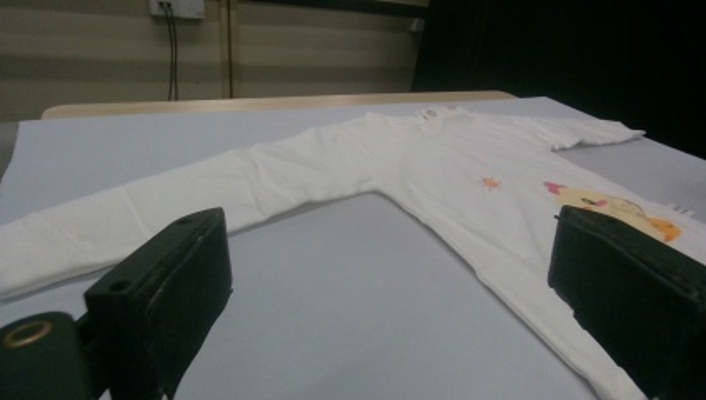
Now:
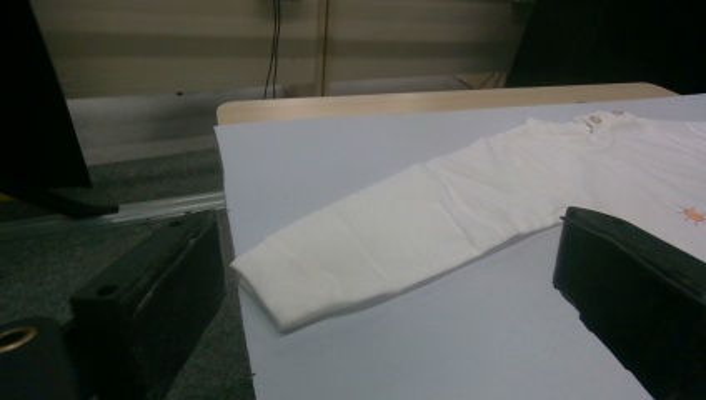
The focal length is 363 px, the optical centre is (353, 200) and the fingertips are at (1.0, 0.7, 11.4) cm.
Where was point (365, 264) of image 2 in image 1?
[133, 232]
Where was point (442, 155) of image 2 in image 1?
[266, 142]
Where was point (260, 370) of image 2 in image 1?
out of view
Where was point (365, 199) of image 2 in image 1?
[164, 178]
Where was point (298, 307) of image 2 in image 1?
[26, 272]
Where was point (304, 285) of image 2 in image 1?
[48, 254]
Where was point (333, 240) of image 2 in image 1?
[108, 214]
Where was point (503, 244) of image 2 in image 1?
[294, 210]
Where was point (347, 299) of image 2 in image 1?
[90, 261]
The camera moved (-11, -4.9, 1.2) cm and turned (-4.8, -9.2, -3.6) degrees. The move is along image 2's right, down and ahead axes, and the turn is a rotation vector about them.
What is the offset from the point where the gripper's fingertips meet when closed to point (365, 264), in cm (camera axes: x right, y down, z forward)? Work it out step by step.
Match in image 1: (133, 232)
Lens distortion: small
With the camera's turn undone = (133, 232) rotated by (4.8, 9.2, 3.6) degrees = (206, 189)
Parallax in x = 206 - 365 = -159 px
Pixels from centre = 206 - 353 = -147 px
Depth = (focal length × move right - pixels from centre × move ahead) / parallax = (363 × (-11) - (-147) × 1.2) / (-159) = (-3993 - (-176.4)) / (-159) = -3816.6 / (-159) = 24.0 cm
Right of the camera = (x - centre x) × depth / focal length = (365 - 353) × 24.0 / 363 = 0.8 cm
Down from the camera = (y - centre y) × depth / focal length = (264 - 200) × 24.0 / 363 = 4.2 cm
From the fingertips = (right, down, depth) - fingertips = (0.8, 4.2, 24.0) - (1.0, 0.7, 11.4) = (-0.2, 3.5, 12.6) cm
Between the fingers? no
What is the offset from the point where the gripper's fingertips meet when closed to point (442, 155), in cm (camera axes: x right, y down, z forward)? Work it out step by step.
Match in image 1: (266, 142)
Lens distortion: small
With the camera's turn undone = (266, 142) rotated by (4.8, 9.2, 3.6) degrees = (330, 109)
Parallax in x = 330 - 442 = -112 px
Pixels from centre = 330 - 353 = -23 px
Depth = (focal length × move right - pixels from centre × move ahead) / parallax = (363 × (-11) - (-23) × 1.2) / (-112) = (-3993 - (-27.6)) / (-112) = -3965.4 / (-112) = 35.4 cm
Right of the camera = (x - centre x) × depth / focal length = (442 - 353) × 35.4 / 363 = 8.7 cm
Down from the camera = (y - centre y) × depth / focal length = (155 - 200) × 35.4 / 363 = -4.4 cm
From the fingertips = (right, down, depth) - fingertips = (8.7, -4.4, 35.4) - (1.0, 0.7, 11.4) = (7.7, -5.1, 24.0) cm
Between the fingers? no
